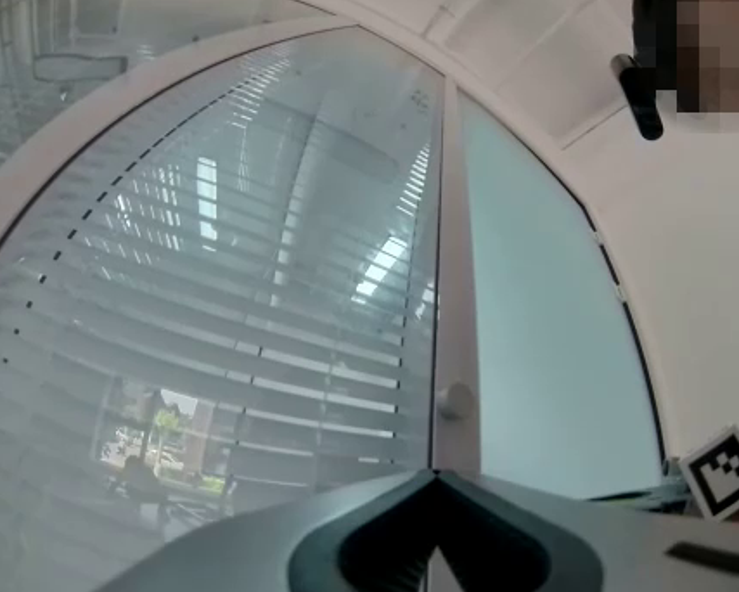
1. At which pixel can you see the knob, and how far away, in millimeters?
column 454, row 407, 167 millimeters
